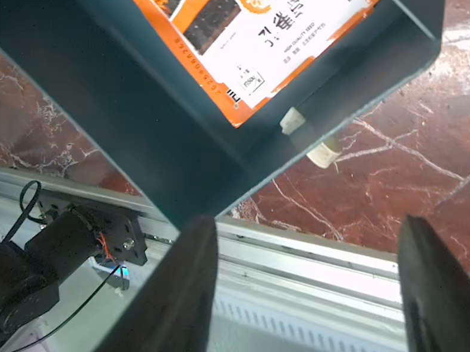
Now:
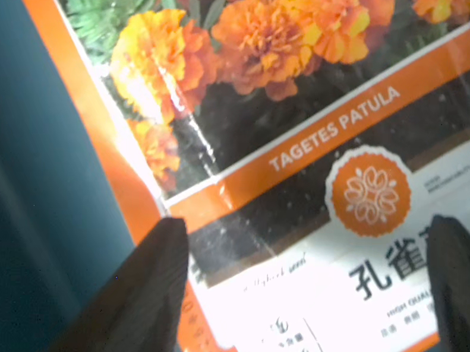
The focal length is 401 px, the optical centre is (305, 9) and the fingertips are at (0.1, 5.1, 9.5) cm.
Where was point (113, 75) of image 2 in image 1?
out of view
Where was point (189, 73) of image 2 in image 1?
out of view
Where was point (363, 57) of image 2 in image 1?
out of view
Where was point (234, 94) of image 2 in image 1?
out of view
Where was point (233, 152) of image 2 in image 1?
out of view
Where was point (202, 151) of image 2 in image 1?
out of view
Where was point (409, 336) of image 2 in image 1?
[297, 60]
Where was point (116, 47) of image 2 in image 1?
out of view
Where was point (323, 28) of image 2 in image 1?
out of view
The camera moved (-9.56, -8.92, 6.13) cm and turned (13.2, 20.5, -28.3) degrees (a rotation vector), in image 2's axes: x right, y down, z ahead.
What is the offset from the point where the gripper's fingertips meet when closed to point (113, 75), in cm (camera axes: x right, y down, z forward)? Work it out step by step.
Match in image 1: out of view, so can't triangulate
Depth ~ 11.8 cm
Right of the camera ~ -5.6 cm
Down from the camera ~ 1.8 cm
From the fingertips = (right, down, depth) - fingertips = (-5.6, 1.8, 11.8) - (0.1, 5.1, 9.5) = (-5.7, -3.3, 2.3) cm
If I closed now, would that point be between the fingertips? no
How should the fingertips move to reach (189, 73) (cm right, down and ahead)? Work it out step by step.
Match in image 1: out of view, so can't triangulate
Depth ~ 11.6 cm
Right of the camera ~ -3.3 cm
Down from the camera ~ 1.7 cm
From the fingertips = (right, down, depth) - fingertips = (-3.3, 1.7, 11.6) - (0.1, 5.1, 9.5) = (-3.4, -3.4, 2.1) cm
If I closed now, would that point be between the fingertips? no
